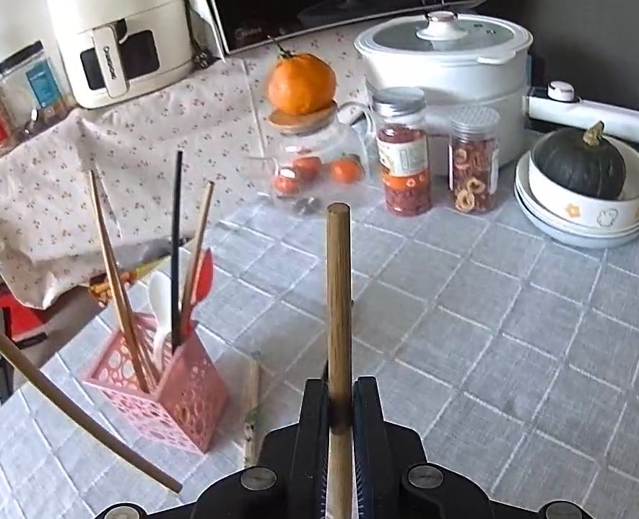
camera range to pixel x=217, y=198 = 30.6 inches
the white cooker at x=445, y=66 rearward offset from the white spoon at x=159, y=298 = 5.1 inches
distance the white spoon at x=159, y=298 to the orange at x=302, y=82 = 11.4 inches
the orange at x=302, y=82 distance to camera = 18.5 inches
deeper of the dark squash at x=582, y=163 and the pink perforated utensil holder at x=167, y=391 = the dark squash
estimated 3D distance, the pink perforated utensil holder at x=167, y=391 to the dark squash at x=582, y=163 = 17.0 inches
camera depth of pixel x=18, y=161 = 25.2 inches
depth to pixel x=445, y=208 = 20.7 inches
